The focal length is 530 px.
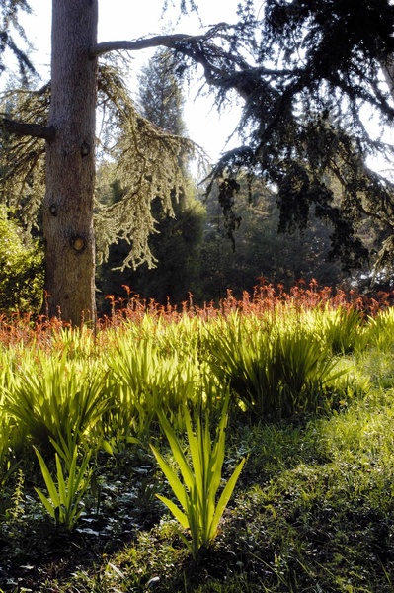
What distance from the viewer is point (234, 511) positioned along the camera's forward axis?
2.78 m

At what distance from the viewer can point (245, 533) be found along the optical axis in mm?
2551

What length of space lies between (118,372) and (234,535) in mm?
1933

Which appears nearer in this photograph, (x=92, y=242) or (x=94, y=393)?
(x=94, y=393)

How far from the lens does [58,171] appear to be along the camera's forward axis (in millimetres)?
8055

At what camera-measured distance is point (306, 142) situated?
4.04 metres

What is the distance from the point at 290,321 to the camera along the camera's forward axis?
20.6 ft

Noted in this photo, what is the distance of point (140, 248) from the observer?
11141 millimetres

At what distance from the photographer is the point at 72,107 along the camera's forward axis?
8.11 metres

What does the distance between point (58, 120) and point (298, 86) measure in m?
5.42

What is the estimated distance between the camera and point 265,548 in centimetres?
247

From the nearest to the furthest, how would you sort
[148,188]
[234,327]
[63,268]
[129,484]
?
[129,484] < [234,327] < [63,268] < [148,188]

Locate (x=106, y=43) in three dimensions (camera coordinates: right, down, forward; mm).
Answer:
(-1392, -3867, 8125)

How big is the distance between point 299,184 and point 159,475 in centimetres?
224

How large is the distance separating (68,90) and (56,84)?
10.5 inches

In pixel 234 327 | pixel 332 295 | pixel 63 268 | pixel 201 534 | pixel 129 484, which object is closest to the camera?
pixel 201 534

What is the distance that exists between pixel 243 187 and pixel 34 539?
75.7ft

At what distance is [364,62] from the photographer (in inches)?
143

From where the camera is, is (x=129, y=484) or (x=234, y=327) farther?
(x=234, y=327)

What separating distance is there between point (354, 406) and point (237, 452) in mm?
1299

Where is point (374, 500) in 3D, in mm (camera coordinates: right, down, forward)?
(921, 1057, 2748)

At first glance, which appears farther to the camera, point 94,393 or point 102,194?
point 102,194

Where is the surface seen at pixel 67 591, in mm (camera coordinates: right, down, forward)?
(-552, 1259, 2264)
